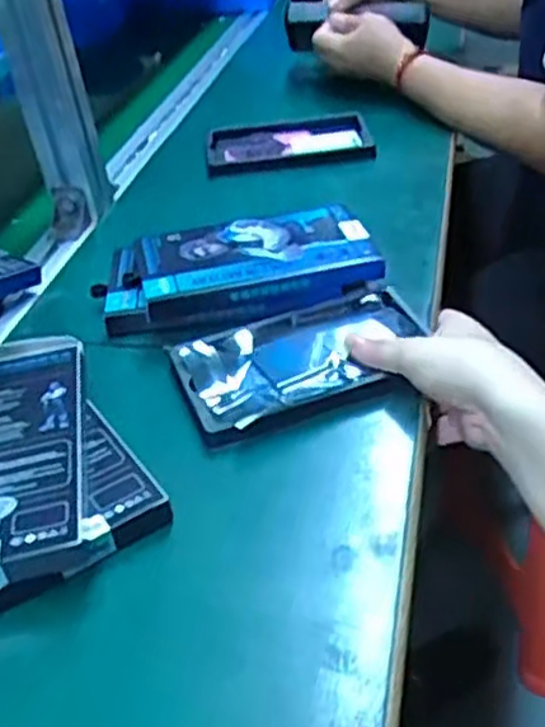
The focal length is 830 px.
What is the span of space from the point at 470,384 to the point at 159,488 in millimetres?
178

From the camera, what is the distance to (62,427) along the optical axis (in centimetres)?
45.6

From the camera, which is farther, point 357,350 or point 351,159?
point 351,159

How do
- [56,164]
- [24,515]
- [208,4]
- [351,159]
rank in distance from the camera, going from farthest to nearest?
1. [208,4]
2. [351,159]
3. [56,164]
4. [24,515]

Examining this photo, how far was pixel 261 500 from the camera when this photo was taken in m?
0.442

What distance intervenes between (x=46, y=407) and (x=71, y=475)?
6.8cm

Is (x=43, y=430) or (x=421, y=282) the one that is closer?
(x=43, y=430)

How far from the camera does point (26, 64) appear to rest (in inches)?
25.95

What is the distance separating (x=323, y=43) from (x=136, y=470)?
2.137ft

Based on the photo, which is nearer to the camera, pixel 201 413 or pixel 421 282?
pixel 201 413

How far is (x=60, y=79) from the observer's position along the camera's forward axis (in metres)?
0.671

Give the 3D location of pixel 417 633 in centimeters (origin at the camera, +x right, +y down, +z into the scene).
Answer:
(19.2, 35.7, 109.1)

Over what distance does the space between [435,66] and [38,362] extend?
531mm

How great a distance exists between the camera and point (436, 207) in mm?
689

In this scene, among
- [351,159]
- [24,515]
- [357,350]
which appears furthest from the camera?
[351,159]

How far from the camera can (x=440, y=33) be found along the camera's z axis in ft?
3.465

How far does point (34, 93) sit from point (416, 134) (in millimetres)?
383

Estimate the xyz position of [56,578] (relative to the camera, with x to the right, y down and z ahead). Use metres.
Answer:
(-0.105, 0.105, 0.410)

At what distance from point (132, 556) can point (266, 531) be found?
6.8 cm

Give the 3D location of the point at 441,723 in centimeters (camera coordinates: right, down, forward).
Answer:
(22.1, 47.0, 107.6)

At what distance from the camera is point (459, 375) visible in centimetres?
45.9

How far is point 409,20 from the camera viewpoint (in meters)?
0.945

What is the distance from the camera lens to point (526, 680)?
42.46 inches
